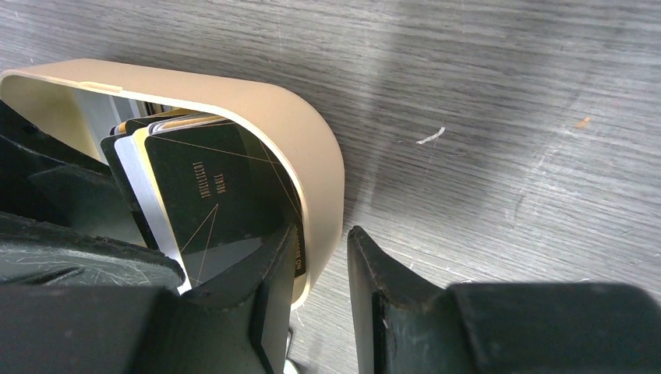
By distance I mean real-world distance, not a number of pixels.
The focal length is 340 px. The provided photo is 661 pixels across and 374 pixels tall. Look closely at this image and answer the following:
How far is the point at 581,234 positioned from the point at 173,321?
139mm

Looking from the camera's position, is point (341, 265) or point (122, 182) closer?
point (122, 182)

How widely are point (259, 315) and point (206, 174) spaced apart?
8.0cm

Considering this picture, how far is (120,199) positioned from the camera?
0.155m

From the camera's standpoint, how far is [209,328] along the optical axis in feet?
0.153

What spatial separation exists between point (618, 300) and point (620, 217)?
0.354ft

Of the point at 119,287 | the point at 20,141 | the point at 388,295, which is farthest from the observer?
the point at 20,141

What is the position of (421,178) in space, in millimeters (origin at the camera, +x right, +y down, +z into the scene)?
(39, -5, 139)

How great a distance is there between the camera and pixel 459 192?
0.135 metres

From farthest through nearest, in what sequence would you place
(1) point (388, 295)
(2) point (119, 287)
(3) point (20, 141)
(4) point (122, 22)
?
(4) point (122, 22), (3) point (20, 141), (1) point (388, 295), (2) point (119, 287)

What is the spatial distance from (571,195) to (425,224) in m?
0.055

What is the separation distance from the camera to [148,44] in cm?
16.8

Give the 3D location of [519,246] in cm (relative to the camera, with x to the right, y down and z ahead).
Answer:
(7.8, 2.2, 13.5)

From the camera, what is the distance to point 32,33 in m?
0.204

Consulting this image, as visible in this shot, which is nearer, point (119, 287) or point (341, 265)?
point (119, 287)

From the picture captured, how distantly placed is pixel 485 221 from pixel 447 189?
20 millimetres

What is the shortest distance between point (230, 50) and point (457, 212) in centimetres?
12.1

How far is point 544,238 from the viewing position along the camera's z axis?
12.9cm

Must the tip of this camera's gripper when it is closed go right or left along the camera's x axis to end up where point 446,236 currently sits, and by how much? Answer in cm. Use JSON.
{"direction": "right", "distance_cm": 5.5}

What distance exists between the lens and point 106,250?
0.123 m

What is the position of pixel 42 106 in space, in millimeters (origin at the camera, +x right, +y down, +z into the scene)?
(-162, -48, 190)

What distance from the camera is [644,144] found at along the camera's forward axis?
10.1 cm

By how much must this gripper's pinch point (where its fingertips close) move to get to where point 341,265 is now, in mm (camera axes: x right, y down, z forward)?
(11, 22, 35)

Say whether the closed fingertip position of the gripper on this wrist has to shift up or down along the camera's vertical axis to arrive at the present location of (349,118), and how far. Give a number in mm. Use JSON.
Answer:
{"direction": "up", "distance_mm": 48}

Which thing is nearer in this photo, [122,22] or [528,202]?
[528,202]

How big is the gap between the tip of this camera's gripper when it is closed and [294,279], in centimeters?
2.3

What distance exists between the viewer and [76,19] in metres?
0.181
